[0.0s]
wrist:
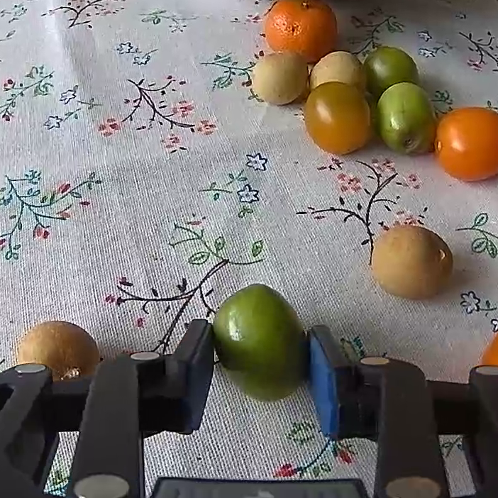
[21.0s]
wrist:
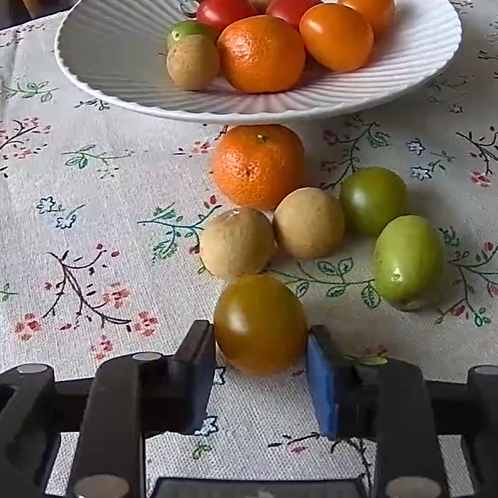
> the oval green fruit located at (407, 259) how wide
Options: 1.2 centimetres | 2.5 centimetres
2.5 centimetres
